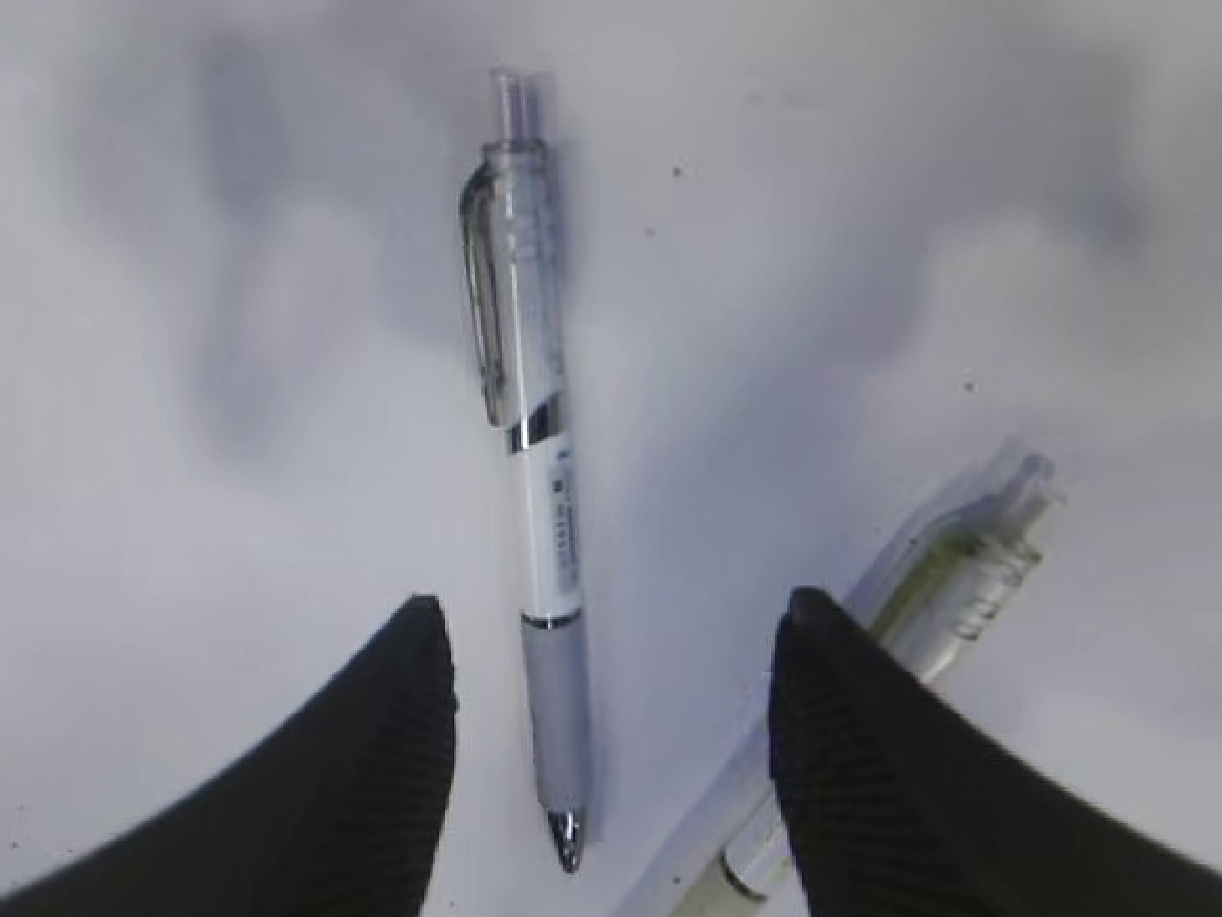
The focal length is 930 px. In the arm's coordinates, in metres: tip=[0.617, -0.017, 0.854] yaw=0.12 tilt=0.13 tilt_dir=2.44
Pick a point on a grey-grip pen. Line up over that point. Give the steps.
Grey-grip pen: at (537, 497)
Spot straight below the gripper: (625, 456)
Gap right in the image ≈ -0.016 m
Gap up in the image ≈ -0.005 m
Image right, in the arm's axes = (cos(yaw), sin(yaw)) = (cos(0.12), sin(0.12)) = (0.993, 0.120)
Image up, in the arm's axes = (-sin(yaw), cos(yaw)) = (-0.120, 0.993)
Move = gap right × image right + gap up × image up = -0.016 × (0.993, 0.120) + (-0.005) × (-0.120, 0.993) = (-0.015, -0.007) m
Goal = tip + move = (0.617, -0.017) + (-0.015, -0.007) = (0.602, -0.024) m
Length of the move = √((-0.015)² + (-0.007)²) = 0.017 m
Lined up before moving (within 0.02 m)? 0.017 < 0.02, so yes
